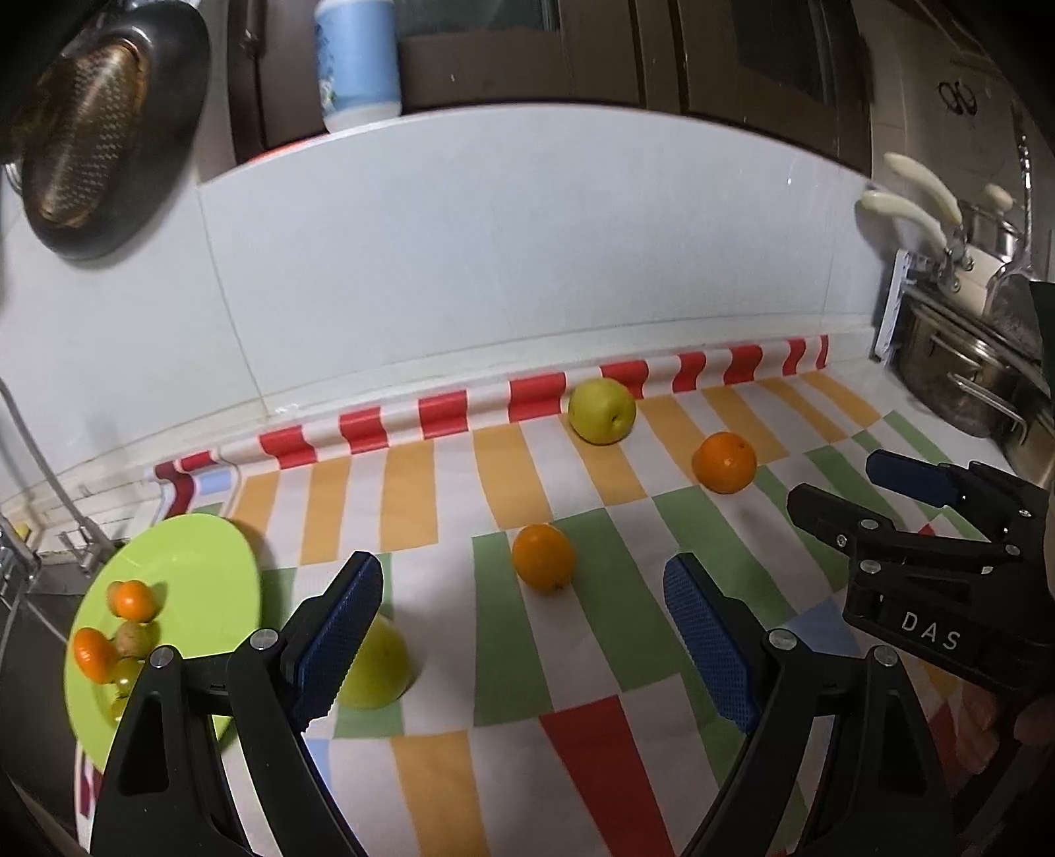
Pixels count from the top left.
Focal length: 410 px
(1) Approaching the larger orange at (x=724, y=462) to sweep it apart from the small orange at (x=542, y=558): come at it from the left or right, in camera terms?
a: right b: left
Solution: b
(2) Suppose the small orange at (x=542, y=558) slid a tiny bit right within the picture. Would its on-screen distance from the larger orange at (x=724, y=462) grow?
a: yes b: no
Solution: b
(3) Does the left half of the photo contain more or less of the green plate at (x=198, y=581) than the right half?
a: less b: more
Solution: b
